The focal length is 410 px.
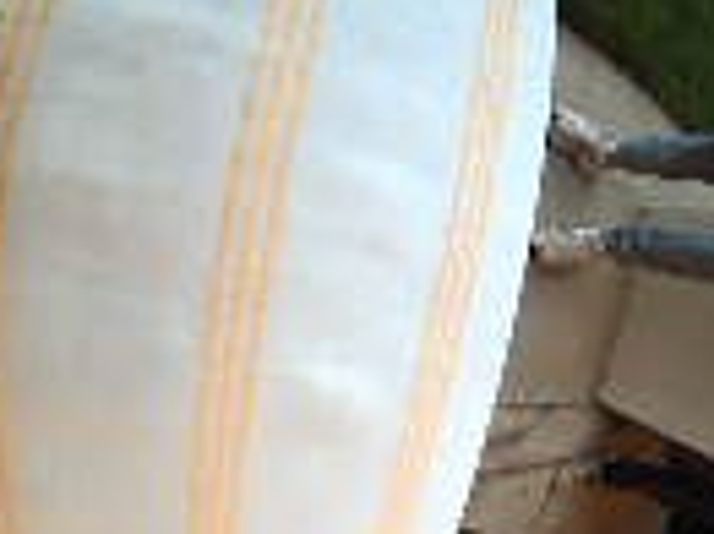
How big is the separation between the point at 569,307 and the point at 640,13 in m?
1.215

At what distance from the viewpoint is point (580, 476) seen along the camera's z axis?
4.626ft

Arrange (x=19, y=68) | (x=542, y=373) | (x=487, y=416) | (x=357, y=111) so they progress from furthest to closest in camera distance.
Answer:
(x=542, y=373) > (x=487, y=416) > (x=357, y=111) > (x=19, y=68)

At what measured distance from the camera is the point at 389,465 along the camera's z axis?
0.122 m

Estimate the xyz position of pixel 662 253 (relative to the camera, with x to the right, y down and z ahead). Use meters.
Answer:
(0.815, -0.061, 0.941)

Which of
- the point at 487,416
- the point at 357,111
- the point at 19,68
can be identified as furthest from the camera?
the point at 487,416

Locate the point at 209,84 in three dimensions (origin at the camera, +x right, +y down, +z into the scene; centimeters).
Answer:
(-3.3, -4.3, 8.8)

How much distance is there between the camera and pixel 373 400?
4.57 inches

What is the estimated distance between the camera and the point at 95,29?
75 millimetres

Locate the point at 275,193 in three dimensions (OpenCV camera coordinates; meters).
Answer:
(-0.020, -0.018, 0.098)

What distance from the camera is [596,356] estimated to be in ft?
4.419

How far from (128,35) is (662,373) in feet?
5.255

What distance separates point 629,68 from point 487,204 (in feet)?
5.412

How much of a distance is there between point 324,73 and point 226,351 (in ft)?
0.242

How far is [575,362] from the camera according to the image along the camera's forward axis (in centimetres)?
129.6

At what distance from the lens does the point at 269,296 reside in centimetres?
10.0

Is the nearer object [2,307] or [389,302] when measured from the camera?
[2,307]

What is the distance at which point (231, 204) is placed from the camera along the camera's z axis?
0.093m

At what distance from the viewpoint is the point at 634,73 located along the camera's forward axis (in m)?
1.277

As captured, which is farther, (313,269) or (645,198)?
(645,198)

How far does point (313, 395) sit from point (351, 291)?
0.099 ft

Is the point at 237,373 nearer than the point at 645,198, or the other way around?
the point at 237,373

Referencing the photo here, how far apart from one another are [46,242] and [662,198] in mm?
1911
